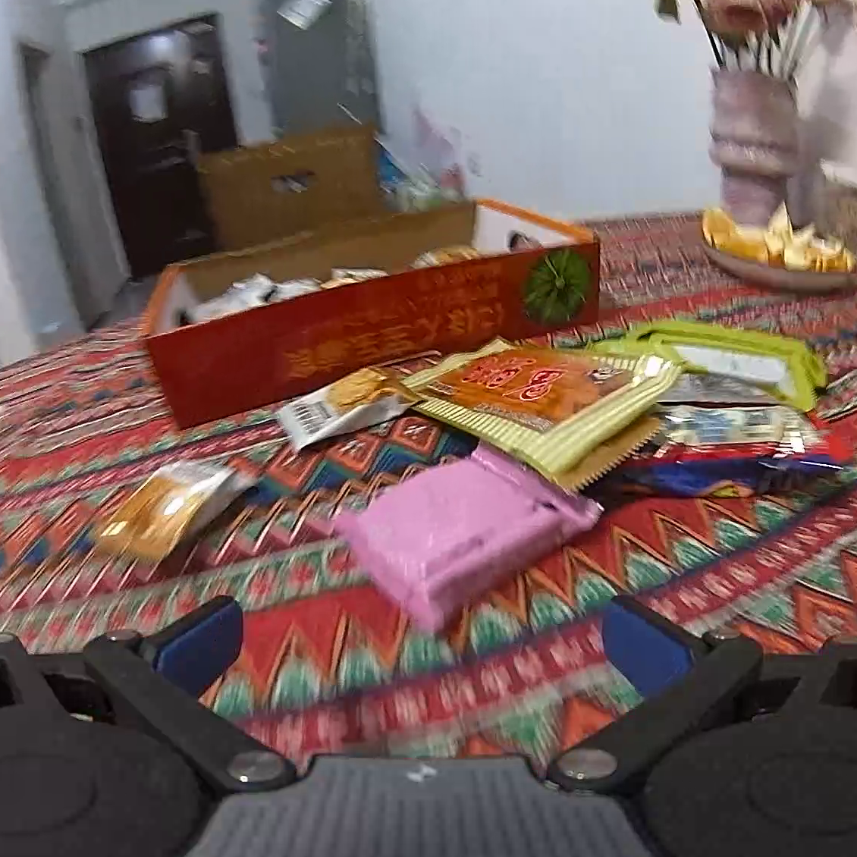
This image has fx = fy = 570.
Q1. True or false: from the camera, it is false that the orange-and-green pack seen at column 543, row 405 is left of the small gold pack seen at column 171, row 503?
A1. true

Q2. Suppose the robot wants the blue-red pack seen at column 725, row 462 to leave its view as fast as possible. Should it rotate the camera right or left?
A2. left

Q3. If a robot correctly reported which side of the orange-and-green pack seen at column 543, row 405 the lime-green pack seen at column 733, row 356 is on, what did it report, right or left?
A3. right

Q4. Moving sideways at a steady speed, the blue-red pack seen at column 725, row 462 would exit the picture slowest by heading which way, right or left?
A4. left

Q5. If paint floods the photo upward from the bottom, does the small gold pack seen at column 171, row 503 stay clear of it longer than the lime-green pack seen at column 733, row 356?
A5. no

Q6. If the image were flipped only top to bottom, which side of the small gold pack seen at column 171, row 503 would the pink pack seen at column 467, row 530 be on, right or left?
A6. right

